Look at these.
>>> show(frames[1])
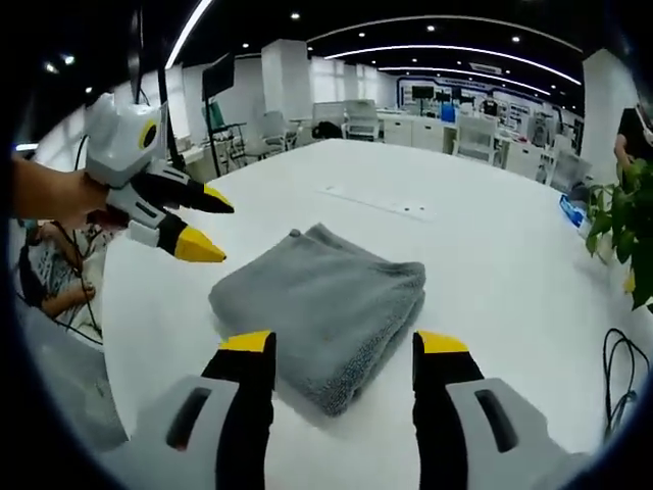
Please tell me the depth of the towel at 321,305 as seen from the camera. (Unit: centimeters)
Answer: 19.3
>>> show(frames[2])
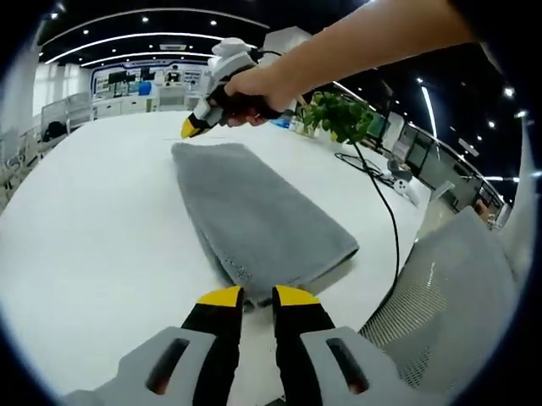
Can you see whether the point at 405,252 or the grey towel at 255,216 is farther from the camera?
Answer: point at 405,252
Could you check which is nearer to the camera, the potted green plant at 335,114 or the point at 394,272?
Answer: point at 394,272
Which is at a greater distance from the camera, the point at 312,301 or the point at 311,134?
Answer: point at 311,134
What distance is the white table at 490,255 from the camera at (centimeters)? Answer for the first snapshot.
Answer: 27.8
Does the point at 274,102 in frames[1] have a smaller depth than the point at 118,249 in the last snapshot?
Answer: No
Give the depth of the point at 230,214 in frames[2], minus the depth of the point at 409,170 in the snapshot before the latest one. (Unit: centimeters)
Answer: -37.4
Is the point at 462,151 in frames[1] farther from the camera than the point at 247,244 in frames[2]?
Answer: Yes
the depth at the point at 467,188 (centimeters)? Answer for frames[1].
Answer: 48.8
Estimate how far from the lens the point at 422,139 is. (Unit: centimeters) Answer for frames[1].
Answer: 234.1
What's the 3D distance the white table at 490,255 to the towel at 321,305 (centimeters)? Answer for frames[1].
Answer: 27.3
